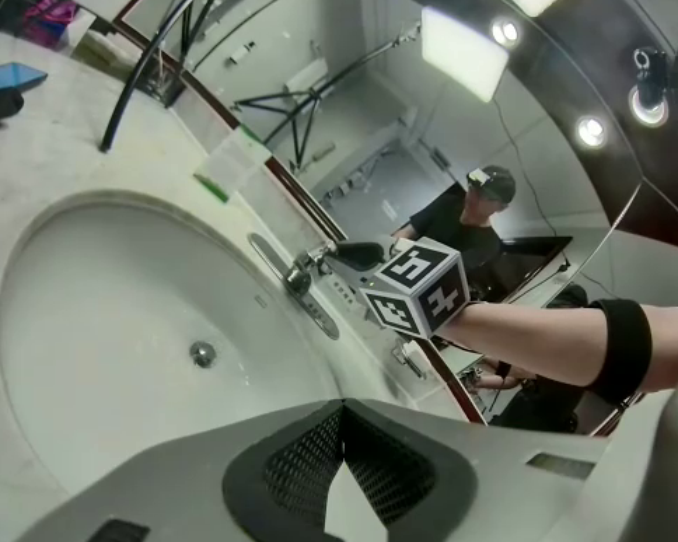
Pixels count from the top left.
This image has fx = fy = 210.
Okay, the point at (x=255, y=329) versus the point at (x=394, y=191): which one's closer to the camera? -> point at (x=255, y=329)
Find which of the point at (x=262, y=174) and the point at (x=416, y=310) lies farther from the camera. -> point at (x=262, y=174)
Find the distance between the point at (x=439, y=158) and the camera. Give it in cm. Leave out the unit. -> 199.6
Find the depth of the point at (x=360, y=356). Give it in cm. Leave out the unit. -> 44.2
Is the point at (x=212, y=234) in excess of 20 centimetres from the lens? Yes or no? -> yes
